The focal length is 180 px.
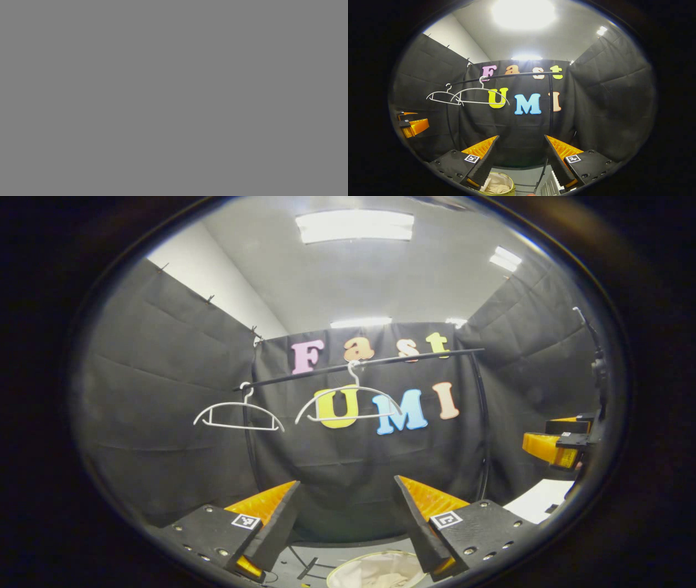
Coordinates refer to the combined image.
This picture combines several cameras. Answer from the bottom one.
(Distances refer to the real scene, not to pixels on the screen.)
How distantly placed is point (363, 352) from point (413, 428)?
2.434ft

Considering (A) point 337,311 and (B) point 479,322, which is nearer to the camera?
(B) point 479,322

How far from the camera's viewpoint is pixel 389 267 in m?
1.638

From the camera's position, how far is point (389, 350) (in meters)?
1.367

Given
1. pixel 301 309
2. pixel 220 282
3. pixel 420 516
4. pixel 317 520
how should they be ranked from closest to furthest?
pixel 420 516
pixel 317 520
pixel 220 282
pixel 301 309

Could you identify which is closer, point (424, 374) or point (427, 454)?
point (427, 454)

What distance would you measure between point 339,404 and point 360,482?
624 mm

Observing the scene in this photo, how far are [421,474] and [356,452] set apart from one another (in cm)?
47.1

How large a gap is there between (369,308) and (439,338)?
164.0 cm

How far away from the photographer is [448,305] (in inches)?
86.91

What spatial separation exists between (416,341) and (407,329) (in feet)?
0.501

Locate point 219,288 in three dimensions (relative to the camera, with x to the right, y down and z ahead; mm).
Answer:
(-1301, -1204, 1136)

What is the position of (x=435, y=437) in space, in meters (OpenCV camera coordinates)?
(0.582, 0.345, 1.040)

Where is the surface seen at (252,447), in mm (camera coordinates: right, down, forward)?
(-728, 485, 1166)

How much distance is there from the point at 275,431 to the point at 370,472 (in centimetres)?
74.0

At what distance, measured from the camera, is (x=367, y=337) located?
1.401 metres

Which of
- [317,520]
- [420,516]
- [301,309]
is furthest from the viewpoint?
[301,309]

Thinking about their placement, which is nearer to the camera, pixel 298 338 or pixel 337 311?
pixel 298 338

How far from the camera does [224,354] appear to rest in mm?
1021

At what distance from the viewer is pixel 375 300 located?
2.321m

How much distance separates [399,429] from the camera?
1104mm

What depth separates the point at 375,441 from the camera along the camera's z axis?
1.095m

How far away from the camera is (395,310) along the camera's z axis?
2556 millimetres
